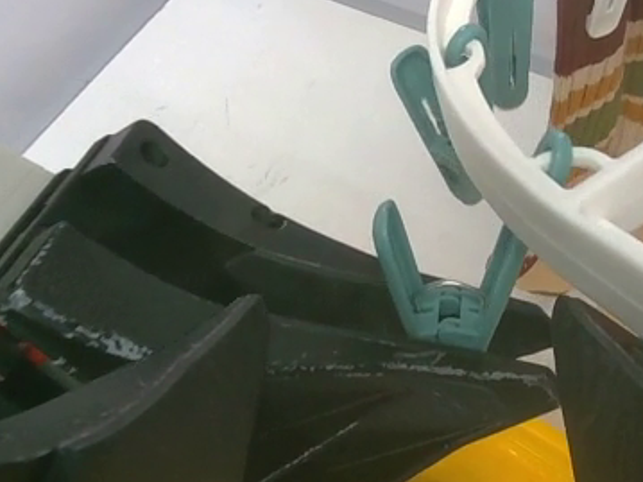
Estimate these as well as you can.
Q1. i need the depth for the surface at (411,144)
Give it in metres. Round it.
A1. 0.69 metres

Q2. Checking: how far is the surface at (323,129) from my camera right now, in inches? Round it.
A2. 29 inches

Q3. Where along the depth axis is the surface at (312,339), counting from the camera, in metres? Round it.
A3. 0.17 metres

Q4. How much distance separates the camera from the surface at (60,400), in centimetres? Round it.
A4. 10 centimetres

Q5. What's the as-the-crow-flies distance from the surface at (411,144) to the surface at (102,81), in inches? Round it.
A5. 15 inches

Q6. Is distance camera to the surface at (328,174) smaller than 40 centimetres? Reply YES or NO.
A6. NO

